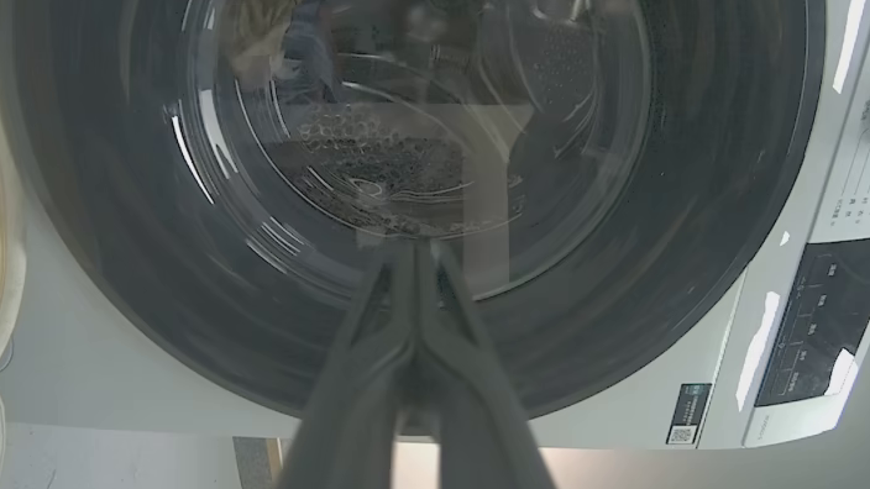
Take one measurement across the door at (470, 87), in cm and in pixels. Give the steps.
Actual size ~ 47.8 cm
Edge pixels: (5, 87), (817, 87)
Size in pixels = 817 - 5 = 812 px
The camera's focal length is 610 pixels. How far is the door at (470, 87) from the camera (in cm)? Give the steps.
Depth = focal length * actual size / size in pixels = 610 * 47.8 / 812 = 35.9 cm
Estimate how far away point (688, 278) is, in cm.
40.6
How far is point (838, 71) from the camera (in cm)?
39.8
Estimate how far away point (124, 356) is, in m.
0.514
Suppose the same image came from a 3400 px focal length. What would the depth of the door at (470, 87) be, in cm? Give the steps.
Depth = focal length * actual size / size in pixels = 3400 * 47.8 / 812 = 200.1 cm
